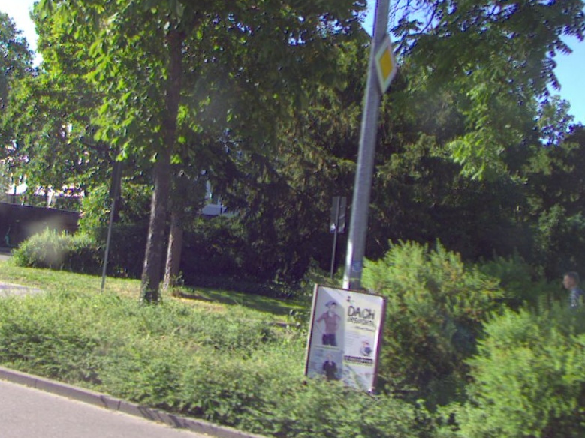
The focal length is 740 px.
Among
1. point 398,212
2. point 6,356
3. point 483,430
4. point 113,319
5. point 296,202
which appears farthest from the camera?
point 296,202

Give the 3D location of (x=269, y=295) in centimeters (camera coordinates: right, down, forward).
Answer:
(-75, 231, 2346)

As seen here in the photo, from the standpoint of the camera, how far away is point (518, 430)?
614 cm

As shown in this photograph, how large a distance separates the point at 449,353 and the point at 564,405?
147cm

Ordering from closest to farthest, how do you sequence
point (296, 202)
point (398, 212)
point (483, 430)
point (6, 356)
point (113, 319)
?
point (483, 430) < point (6, 356) < point (113, 319) < point (398, 212) < point (296, 202)

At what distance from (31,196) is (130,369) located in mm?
36498

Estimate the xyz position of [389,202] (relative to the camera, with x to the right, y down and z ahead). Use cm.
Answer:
(269, -46, 2267)

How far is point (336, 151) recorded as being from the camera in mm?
27769

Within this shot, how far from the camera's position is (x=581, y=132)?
4157 cm

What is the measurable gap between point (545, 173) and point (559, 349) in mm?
42700

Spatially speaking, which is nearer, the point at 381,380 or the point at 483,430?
the point at 483,430

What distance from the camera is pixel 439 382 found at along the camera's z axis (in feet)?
25.0

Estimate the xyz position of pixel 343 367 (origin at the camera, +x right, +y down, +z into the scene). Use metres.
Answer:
(0.45, 1.34, 7.10)

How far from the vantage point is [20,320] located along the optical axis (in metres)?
7.85

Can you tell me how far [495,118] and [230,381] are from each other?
9407mm

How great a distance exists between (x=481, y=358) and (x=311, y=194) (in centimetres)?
2050

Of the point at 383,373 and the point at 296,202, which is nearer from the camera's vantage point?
the point at 383,373

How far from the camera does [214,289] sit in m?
23.0

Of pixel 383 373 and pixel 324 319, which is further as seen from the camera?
pixel 383 373

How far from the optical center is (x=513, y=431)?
6149mm

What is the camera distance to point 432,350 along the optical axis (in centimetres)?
805

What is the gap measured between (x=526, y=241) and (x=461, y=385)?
67.5 feet

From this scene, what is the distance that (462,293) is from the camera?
26.2ft
